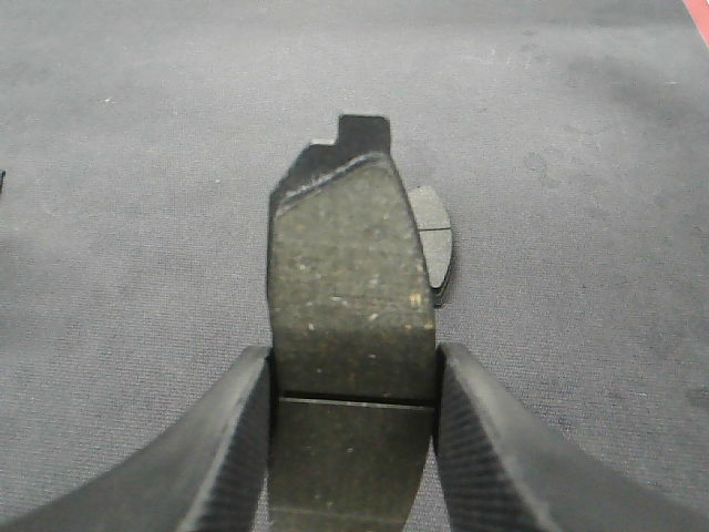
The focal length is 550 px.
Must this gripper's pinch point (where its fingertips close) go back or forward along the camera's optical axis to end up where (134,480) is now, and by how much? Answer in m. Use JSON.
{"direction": "back", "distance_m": 0.048}

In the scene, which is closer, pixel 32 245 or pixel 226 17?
pixel 32 245

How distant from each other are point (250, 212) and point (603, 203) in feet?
0.944

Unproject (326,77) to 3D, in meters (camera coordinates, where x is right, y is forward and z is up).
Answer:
(-0.031, 0.582, 0.183)

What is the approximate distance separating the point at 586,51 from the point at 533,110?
0.412 feet

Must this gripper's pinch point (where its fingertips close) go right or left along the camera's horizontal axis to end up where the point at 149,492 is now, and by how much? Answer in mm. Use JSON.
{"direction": "left", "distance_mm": 26}

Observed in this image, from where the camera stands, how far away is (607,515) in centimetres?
6.3

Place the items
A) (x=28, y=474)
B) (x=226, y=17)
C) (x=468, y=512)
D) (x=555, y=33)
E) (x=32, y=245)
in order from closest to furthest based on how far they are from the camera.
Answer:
(x=468, y=512)
(x=28, y=474)
(x=32, y=245)
(x=555, y=33)
(x=226, y=17)

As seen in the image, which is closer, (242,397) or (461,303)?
(242,397)

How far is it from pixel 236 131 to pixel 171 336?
0.742ft

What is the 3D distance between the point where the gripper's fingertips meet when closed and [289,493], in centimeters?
3.0

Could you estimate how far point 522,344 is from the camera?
0.368 m

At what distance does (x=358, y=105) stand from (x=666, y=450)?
15.26 inches

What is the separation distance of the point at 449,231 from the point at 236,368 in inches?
12.85

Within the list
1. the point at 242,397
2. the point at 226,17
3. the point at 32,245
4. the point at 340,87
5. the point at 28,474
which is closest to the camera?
the point at 242,397

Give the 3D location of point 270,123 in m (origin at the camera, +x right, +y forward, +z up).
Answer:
(-0.082, 0.534, 0.122)

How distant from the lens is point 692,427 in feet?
1.074

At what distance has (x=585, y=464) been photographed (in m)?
0.077

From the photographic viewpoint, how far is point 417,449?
110mm

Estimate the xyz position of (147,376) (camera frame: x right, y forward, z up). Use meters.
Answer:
(-0.137, 0.365, -0.084)

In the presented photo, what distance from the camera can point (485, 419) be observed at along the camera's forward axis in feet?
0.285

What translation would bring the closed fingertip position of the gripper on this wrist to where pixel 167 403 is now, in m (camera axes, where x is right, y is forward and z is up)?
(-0.120, 0.232, -0.069)

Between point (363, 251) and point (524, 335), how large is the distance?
0.944 feet

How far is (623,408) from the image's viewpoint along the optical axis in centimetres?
33.7

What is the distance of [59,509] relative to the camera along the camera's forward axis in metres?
0.068

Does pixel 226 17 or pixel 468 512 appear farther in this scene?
pixel 226 17

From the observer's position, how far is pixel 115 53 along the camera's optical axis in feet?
2.054
